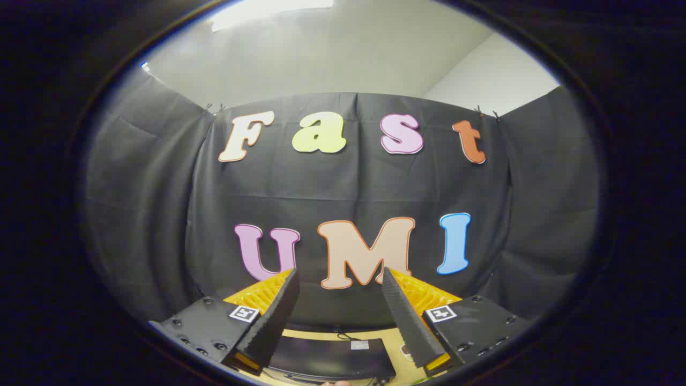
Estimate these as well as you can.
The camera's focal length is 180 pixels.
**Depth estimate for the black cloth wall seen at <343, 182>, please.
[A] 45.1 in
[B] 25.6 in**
B

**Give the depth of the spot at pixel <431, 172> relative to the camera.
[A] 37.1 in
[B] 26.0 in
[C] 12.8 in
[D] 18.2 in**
B

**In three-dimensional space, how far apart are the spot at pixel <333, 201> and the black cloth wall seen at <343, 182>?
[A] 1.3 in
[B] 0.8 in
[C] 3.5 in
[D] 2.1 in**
C

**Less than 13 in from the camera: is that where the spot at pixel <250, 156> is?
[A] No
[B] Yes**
A

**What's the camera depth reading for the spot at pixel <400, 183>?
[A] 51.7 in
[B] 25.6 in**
B

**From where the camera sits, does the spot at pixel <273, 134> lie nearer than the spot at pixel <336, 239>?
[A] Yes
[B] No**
B

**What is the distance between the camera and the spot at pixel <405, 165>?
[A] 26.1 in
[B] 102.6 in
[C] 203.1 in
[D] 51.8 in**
A

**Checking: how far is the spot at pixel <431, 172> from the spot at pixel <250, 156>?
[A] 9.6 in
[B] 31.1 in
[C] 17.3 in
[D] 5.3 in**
B

